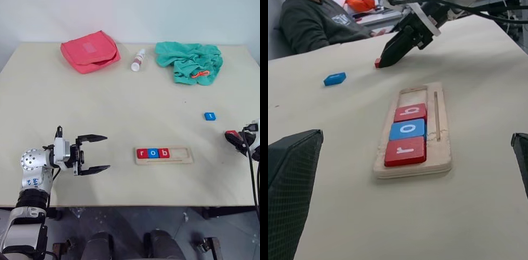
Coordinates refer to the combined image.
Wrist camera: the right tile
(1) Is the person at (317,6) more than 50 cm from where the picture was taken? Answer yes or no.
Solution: yes
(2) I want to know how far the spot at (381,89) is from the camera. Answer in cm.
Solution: 37.2
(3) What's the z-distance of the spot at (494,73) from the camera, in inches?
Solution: 13.2
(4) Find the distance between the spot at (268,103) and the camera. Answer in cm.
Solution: 44.5
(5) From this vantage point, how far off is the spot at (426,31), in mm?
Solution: 428
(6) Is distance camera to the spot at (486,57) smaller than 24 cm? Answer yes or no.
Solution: no
